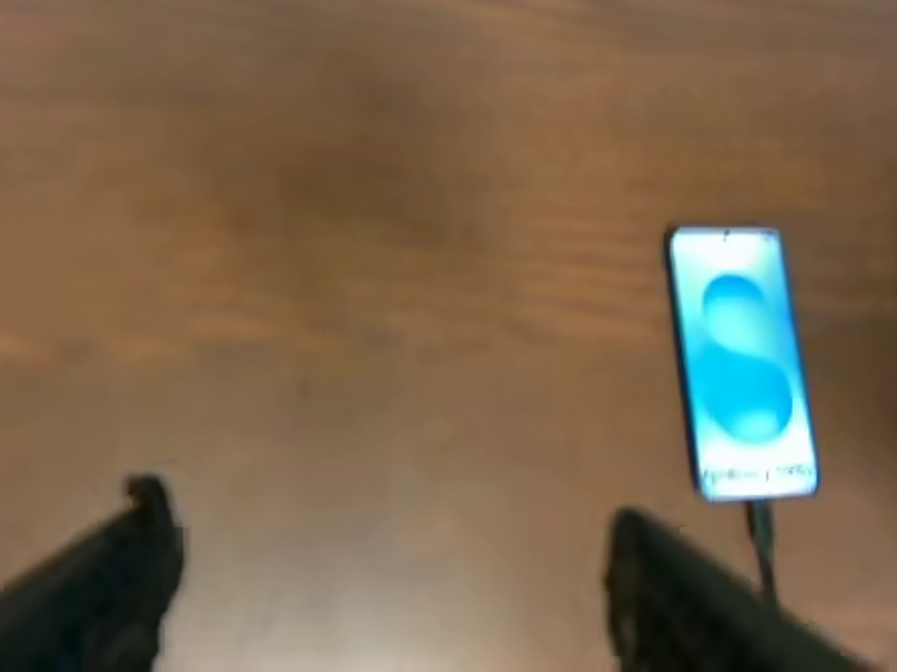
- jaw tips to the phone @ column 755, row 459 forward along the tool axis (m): 0.226
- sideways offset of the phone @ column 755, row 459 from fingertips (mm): right by 206
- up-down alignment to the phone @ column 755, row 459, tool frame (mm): down by 167
